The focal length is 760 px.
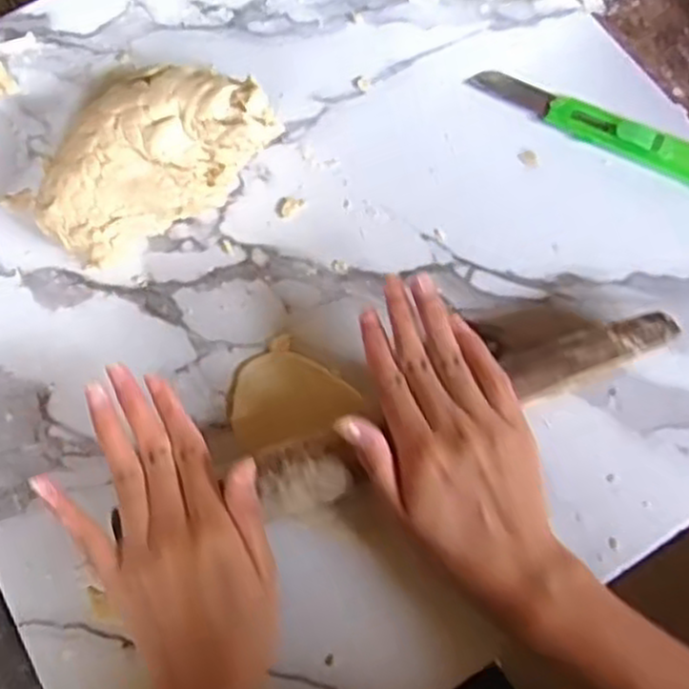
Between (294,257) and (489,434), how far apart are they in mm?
157

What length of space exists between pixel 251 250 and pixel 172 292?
5.4 cm

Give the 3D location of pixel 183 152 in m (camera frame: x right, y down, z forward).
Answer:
(-0.092, -0.109, 0.417)

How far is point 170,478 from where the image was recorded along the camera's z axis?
0.372 meters

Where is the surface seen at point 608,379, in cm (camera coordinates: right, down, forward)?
(14.6, 1.8, 45.4)

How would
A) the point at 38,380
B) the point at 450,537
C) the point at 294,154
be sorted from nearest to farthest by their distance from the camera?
the point at 450,537 → the point at 38,380 → the point at 294,154

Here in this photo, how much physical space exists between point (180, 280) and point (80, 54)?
17.9cm

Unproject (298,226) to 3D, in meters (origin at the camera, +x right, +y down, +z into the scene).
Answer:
(-0.029, -0.073, 0.463)

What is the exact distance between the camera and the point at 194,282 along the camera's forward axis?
1.478 ft

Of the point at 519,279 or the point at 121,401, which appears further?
the point at 519,279

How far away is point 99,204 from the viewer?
41.7cm

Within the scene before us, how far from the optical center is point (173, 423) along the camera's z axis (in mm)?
381

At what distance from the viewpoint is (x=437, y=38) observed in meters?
0.512

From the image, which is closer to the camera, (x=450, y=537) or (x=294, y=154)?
(x=450, y=537)

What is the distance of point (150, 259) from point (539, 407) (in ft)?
0.791

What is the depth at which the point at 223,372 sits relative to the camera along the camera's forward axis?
1.437ft

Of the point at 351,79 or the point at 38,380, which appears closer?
the point at 38,380

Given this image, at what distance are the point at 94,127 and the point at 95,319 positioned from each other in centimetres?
11.3

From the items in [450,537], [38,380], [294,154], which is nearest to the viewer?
[450,537]

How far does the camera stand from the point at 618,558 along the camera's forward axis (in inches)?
16.93

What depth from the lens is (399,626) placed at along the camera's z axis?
0.408 meters

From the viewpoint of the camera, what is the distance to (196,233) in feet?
1.508

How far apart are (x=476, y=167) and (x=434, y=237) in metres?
0.057
